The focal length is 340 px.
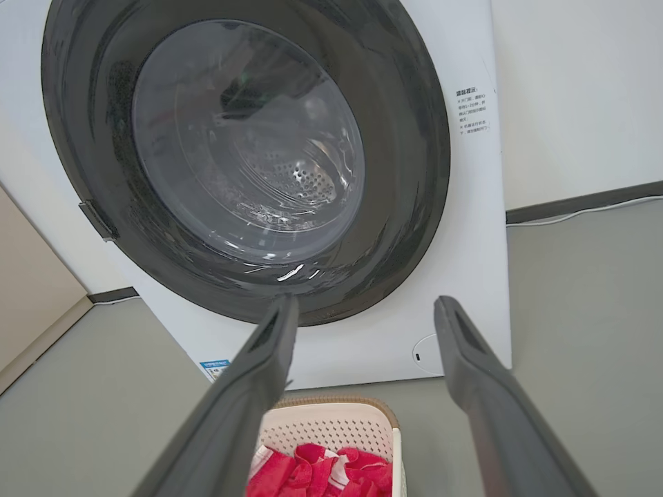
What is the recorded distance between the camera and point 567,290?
68.2 cm

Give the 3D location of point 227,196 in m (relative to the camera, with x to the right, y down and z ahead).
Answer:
(-0.159, -0.078, 0.551)

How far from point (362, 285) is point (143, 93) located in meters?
0.374

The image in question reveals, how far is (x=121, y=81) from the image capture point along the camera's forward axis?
44.8cm

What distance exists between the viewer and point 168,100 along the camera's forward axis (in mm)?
474

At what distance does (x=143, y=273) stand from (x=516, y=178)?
94.1 cm

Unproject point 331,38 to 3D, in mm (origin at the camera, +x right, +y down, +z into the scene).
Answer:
(0, -210, 364)

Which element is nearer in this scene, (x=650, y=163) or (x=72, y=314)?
(x=650, y=163)

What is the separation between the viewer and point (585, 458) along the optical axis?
1.379 ft

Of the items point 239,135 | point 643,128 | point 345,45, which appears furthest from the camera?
point 643,128

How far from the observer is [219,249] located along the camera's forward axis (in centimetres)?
56.1

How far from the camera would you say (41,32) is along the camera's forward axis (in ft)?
1.415

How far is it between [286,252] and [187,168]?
0.188 metres

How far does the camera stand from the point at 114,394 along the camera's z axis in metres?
0.959

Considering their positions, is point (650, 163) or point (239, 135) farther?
point (650, 163)

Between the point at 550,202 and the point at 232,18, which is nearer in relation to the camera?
the point at 232,18

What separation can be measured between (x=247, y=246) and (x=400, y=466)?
14.93 inches

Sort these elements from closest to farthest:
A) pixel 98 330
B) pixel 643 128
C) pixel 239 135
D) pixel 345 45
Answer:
1. pixel 345 45
2. pixel 239 135
3. pixel 643 128
4. pixel 98 330

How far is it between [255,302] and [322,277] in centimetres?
12.2

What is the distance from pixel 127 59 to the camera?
429 mm

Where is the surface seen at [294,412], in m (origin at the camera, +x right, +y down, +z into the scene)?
(-0.061, 0.265, 0.542)

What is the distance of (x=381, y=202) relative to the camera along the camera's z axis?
444mm

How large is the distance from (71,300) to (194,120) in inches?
53.01
